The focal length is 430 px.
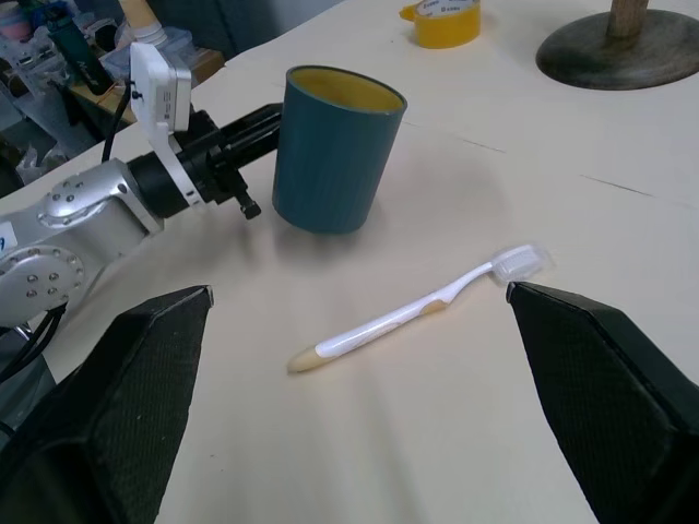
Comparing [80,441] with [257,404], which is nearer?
[80,441]

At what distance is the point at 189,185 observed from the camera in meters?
0.286

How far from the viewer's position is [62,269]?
0.894 feet

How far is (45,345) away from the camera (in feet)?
1.074

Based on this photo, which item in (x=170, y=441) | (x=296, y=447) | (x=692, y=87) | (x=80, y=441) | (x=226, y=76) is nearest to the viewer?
(x=80, y=441)

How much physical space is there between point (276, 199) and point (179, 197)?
6.7cm

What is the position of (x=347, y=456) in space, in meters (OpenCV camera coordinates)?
(0.003, 0.110, 0.240)

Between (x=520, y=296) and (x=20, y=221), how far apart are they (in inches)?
11.84

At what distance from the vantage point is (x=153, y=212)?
0.970 feet

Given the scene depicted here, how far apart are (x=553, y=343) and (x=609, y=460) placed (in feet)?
0.076

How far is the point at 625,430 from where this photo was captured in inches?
2.51

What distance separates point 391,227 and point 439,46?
0.323 metres

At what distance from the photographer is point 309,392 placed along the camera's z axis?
0.274m

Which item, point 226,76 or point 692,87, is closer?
point 692,87

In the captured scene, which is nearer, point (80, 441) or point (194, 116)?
point (80, 441)

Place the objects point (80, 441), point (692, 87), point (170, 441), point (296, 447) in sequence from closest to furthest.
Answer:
point (80, 441), point (170, 441), point (296, 447), point (692, 87)

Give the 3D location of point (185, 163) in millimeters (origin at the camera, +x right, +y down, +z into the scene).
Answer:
(-103, -64, 280)

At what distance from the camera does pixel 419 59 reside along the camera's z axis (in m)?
0.544

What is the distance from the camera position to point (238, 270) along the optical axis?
0.363 meters

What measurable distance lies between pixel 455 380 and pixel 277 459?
0.114 m

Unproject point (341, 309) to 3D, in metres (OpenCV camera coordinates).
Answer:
(-0.001, 0.034, 0.310)

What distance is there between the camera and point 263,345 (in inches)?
12.12

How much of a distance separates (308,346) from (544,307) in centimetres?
22.2
